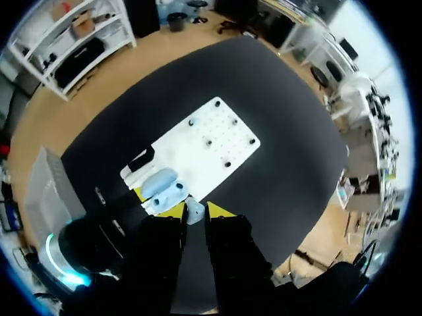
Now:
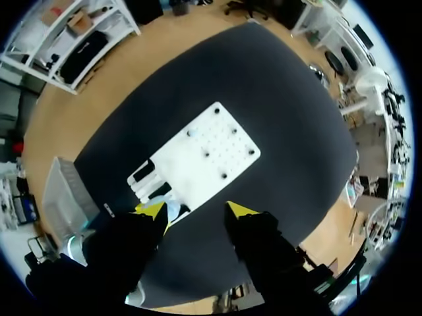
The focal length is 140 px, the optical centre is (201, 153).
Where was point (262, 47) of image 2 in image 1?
[255, 55]
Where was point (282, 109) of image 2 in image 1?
[276, 106]
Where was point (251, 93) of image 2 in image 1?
[248, 91]
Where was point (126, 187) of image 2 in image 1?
[119, 180]
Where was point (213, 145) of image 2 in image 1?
[215, 134]
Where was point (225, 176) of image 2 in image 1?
[228, 164]
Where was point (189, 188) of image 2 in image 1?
[190, 178]
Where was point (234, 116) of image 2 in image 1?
[234, 110]
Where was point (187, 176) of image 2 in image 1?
[189, 166]
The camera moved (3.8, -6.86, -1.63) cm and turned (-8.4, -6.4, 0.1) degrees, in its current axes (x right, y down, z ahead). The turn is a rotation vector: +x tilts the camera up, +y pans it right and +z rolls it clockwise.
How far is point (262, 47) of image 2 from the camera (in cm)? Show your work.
Same point in image 1: (255, 55)
Lens distortion: too large to triangulate
Depth ~ 32.7 cm
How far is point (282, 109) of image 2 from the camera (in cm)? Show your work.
Same point in image 1: (276, 106)
Lens distortion: too large to triangulate
Depth ~ 31.5 cm
